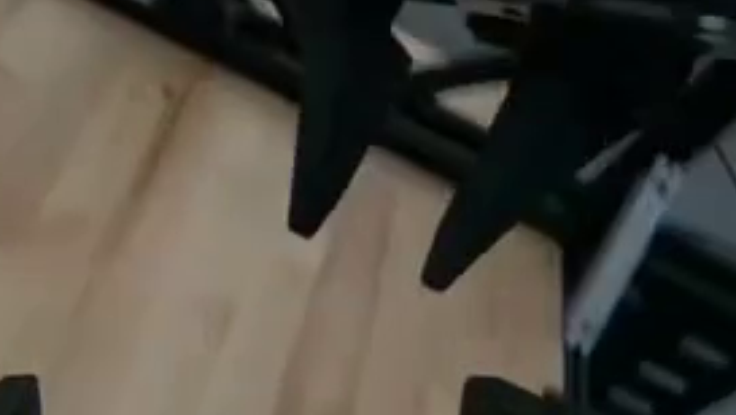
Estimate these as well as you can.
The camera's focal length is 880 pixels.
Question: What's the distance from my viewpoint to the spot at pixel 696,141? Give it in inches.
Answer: ~27.7in.

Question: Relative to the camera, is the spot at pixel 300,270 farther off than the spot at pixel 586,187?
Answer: No.

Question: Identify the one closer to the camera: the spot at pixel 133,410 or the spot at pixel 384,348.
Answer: The spot at pixel 133,410.

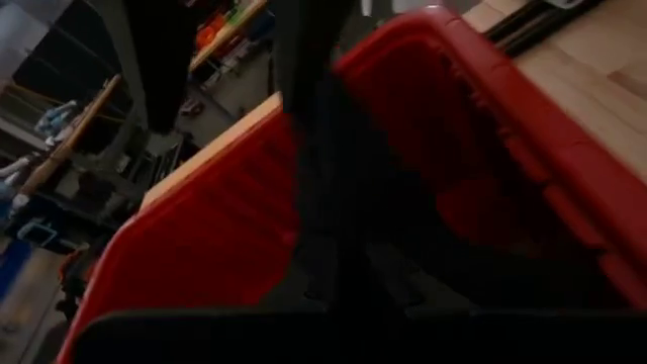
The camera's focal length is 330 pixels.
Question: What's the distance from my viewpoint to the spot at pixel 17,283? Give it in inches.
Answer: ~123.3in.

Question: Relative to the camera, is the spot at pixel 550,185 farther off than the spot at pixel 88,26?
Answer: No.

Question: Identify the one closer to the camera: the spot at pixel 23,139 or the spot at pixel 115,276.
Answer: The spot at pixel 115,276.

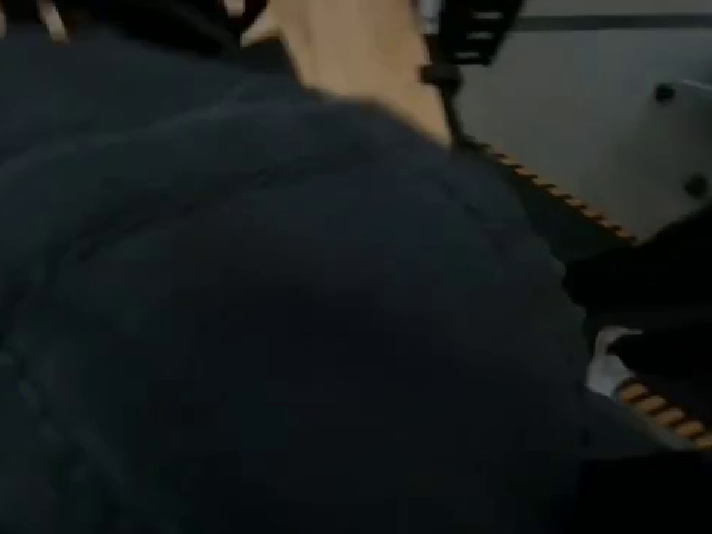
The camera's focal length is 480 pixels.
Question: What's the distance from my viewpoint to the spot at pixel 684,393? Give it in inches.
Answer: ~48.6in.

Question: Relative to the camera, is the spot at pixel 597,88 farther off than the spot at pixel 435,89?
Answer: Yes.

